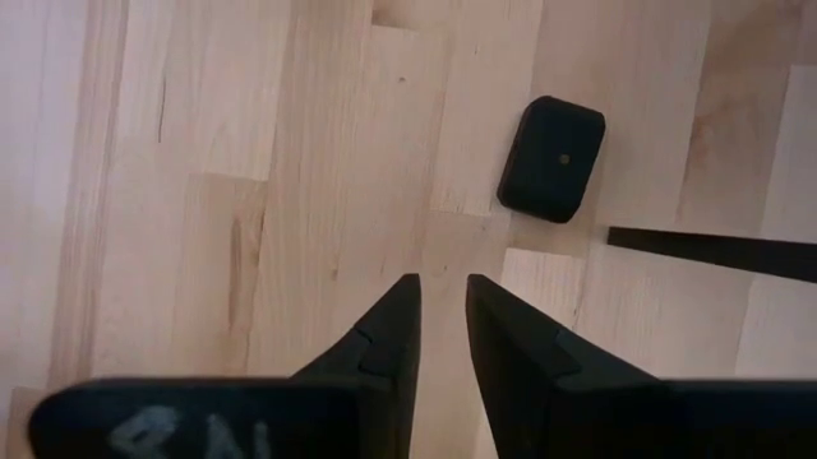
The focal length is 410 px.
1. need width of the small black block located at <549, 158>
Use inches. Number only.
1.7
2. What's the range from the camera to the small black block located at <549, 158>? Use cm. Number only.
21.3
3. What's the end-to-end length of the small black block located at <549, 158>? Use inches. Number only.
2.5
